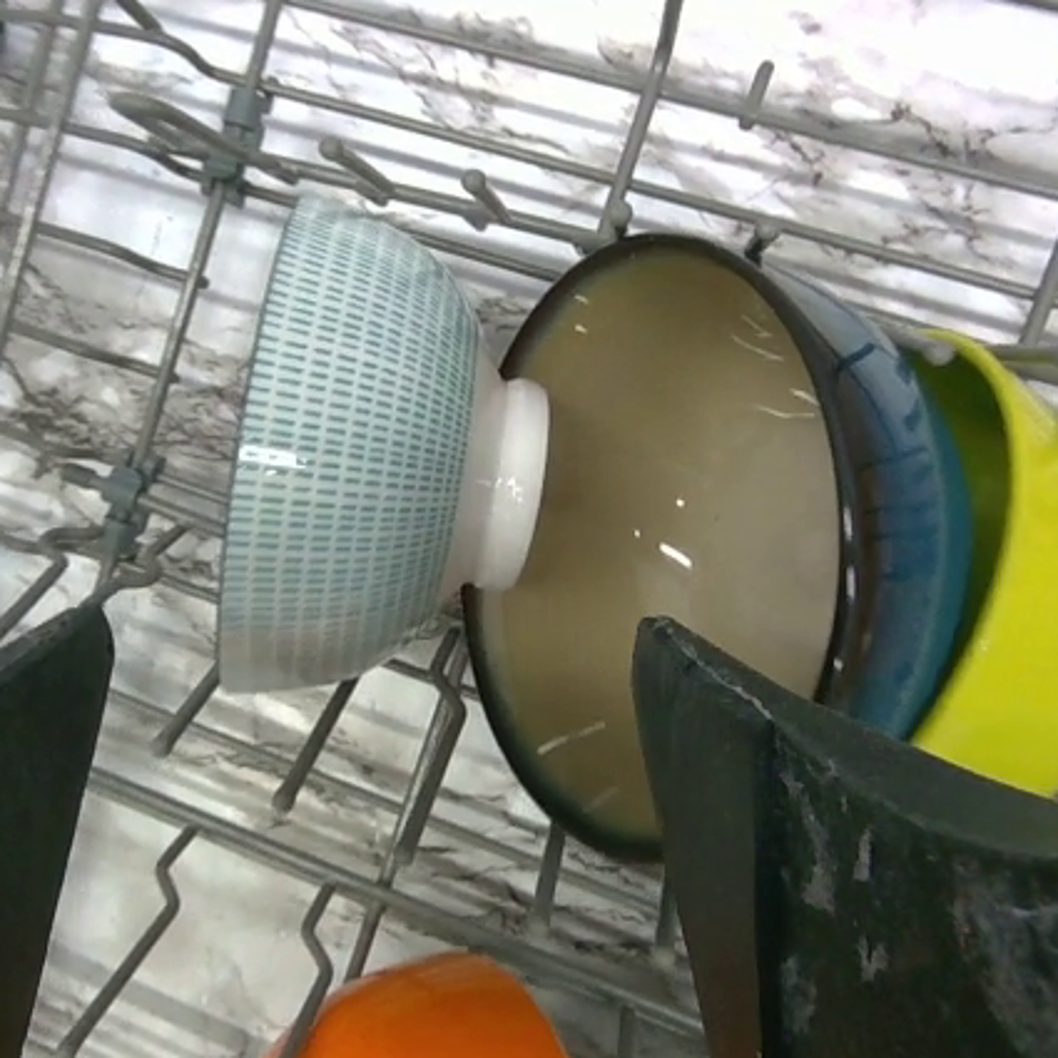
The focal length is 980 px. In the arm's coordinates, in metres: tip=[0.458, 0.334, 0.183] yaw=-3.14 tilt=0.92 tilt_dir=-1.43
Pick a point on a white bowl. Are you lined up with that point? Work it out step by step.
White bowl: at (387, 481)
Spot straight below the gripper: (423, 620)
Error right in the image ≈ -0.003 m
Error up in the image ≈ 0.027 m
Image right, in the arm's axes = (cos(yaw), sin(yaw)) = (cos(-3.14), sin(-3.14)) = (-1.000, -0.002)
Image up, in the arm's axes = (-sin(yaw), cos(yaw)) = (0.002, -1.000)
Move = error right × image right + error up × image up = -0.003 × (-1.000, -0.002) + 0.027 × (0.002, -1.000) = (0.003, -0.027) m
Goal = tip + move = (0.458, 0.334) + (0.003, -0.027) = (0.461, 0.307) m
Length of the move = √(0.003² + (-0.027)²) = 0.027 m
Lined up (within 0.02 m)? 0.027 ≥ 0.02, so no
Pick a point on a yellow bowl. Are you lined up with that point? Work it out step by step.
Yellow bowl: at (1056, 626)
Spot straight below the gripper: (423, 620)
Error right in the image ≈ 0.111 m
Error up in the image ≈ 0.000 m
Image right, in the arm's axes = (cos(yaw), sin(yaw)) = (cos(-3.14), sin(-3.14)) = (-1.000, -0.002)
Image up, in the arm's axes = (-sin(yaw), cos(yaw)) = (0.002, -1.000)
Move = error right × image right + error up × image up = 0.111 × (-1.000, -0.002) + 0.000 × (0.002, -1.000) = (-0.111, 0.000) m
Goal = tip + move = (0.458, 0.334) + (-0.111, 0.000) = (0.347, 0.334) m
Length of the move = √((-0.111)² + 0.000²) = 0.111 m
Lined up (within 0.02 m)? 0.111 ≥ 0.02, so no
